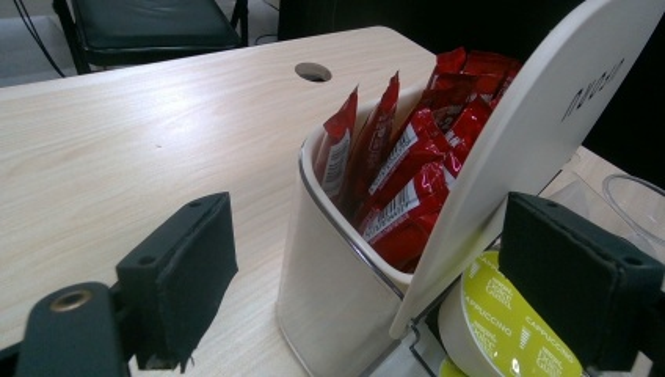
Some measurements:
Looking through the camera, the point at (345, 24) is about 142.1 centimeters away.
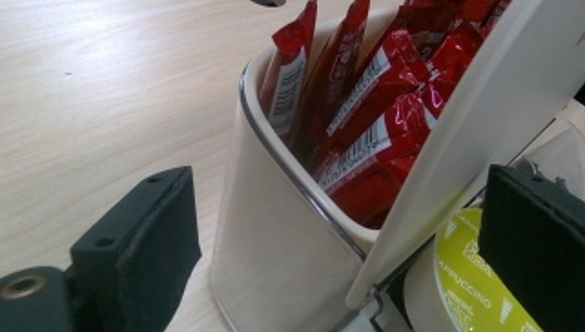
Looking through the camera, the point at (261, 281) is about 14.9 centimeters away.
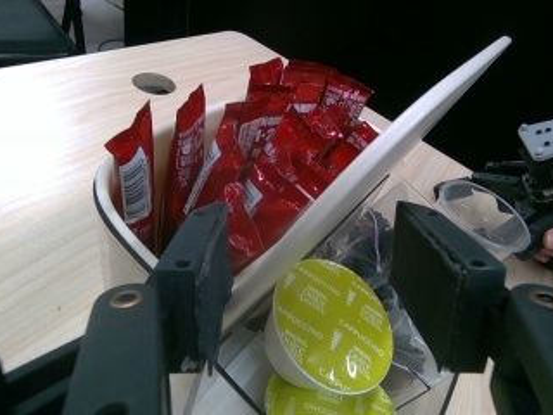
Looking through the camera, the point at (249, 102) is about 16.0 centimeters away.
